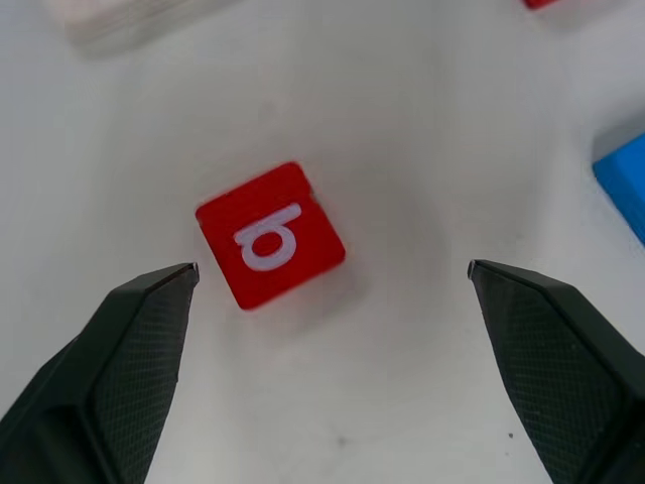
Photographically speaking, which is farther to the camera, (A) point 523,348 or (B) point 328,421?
(B) point 328,421

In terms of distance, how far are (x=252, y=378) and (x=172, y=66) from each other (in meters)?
0.110

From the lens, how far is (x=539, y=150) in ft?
0.437

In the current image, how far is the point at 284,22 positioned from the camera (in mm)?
144

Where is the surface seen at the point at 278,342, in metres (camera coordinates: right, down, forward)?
(-0.011, 0.029, 0.115)

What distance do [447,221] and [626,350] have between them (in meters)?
0.069

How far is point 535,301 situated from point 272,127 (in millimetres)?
97

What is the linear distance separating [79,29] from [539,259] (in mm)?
177

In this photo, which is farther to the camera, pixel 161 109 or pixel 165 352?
pixel 161 109

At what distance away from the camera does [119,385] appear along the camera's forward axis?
0.062 metres

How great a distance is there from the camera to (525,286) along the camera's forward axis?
3.02 inches

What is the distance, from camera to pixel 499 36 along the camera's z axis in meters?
0.142

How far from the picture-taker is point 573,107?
136 mm

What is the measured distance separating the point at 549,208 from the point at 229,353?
4.39 inches

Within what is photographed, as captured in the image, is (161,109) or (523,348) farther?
(161,109)

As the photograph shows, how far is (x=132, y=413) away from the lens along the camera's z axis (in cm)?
6.5

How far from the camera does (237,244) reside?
10.8 cm

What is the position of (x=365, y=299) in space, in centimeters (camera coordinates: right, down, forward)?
(1.4, 1.7, 11.5)

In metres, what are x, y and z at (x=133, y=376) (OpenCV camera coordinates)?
(-0.030, 0.022, 0.065)

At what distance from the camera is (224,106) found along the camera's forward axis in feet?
0.452

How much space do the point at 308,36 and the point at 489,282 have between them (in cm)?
10.8
